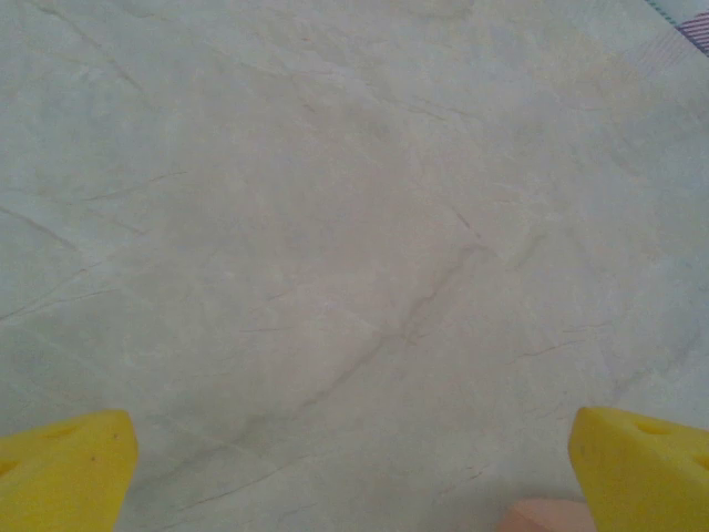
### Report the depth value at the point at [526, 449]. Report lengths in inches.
8.3 inches

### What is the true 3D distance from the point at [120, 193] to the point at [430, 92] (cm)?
15.2 centimeters

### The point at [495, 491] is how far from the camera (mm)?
194 millimeters

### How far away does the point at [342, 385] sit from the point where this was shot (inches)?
6.3 inches

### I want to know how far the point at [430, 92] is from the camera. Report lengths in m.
0.213 meters

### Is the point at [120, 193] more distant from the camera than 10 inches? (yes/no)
no

